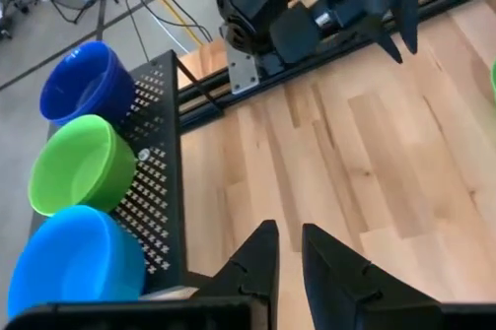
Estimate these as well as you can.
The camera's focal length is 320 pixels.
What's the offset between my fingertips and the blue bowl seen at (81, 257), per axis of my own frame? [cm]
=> 20.2 cm to the left, 13.5 cm down and 18.9 cm forward in the gripper frame.
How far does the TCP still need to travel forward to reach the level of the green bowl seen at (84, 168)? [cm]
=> 28.2 cm from the fingertips.
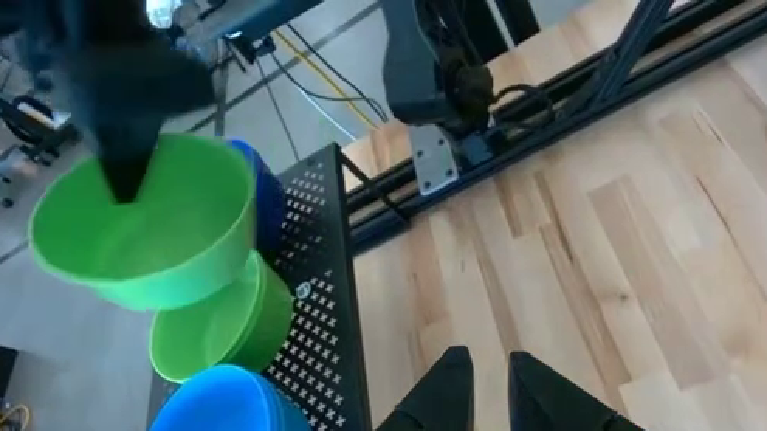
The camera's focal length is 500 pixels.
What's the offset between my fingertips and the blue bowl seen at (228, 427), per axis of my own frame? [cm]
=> 17.1 cm to the left, 16.8 cm down and 21.1 cm forward in the gripper frame.
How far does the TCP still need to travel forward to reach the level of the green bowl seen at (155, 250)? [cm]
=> 23.0 cm from the fingertips.
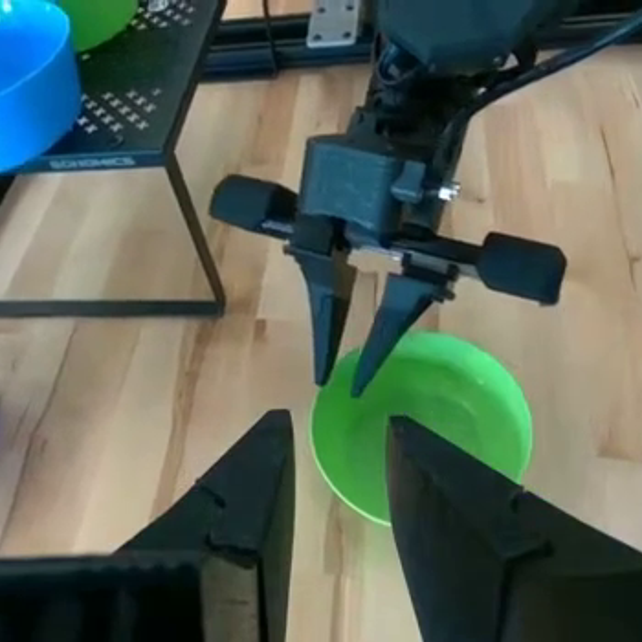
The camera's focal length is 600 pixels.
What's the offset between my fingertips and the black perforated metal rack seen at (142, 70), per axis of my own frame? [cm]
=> 10.5 cm to the left, 8.5 cm up and 30.8 cm forward in the gripper frame.
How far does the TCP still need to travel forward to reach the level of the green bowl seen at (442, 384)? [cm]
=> 23.9 cm from the fingertips.
